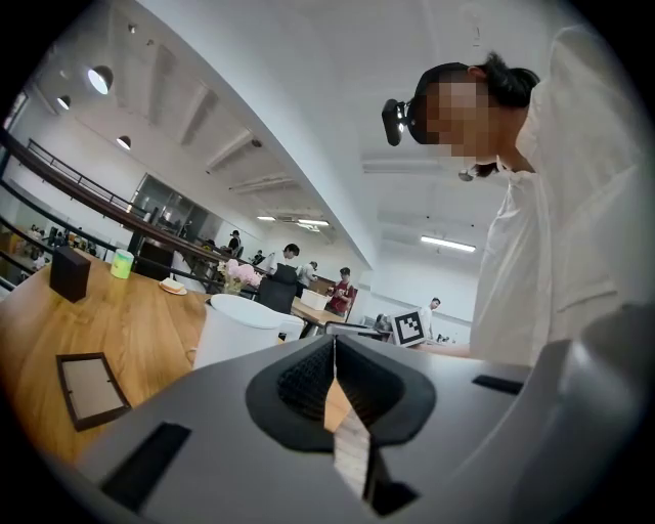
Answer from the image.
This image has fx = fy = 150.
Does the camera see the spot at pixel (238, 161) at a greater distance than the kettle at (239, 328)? Yes
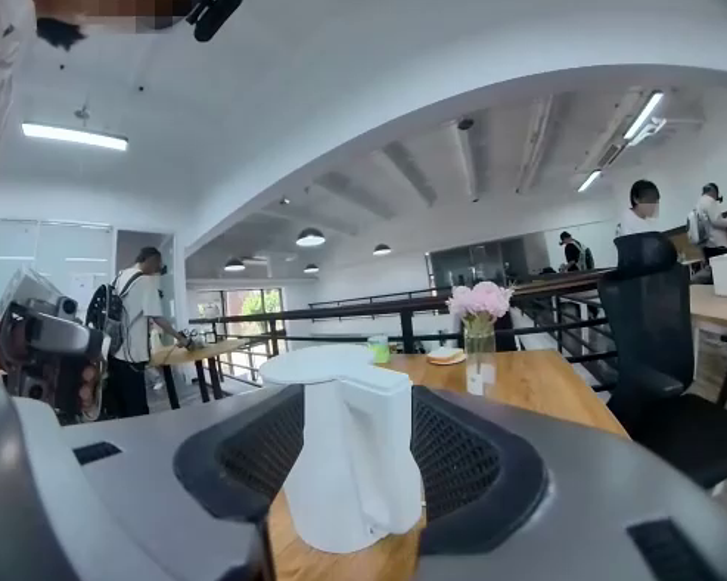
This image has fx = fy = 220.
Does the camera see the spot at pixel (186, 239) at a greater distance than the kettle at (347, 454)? Yes
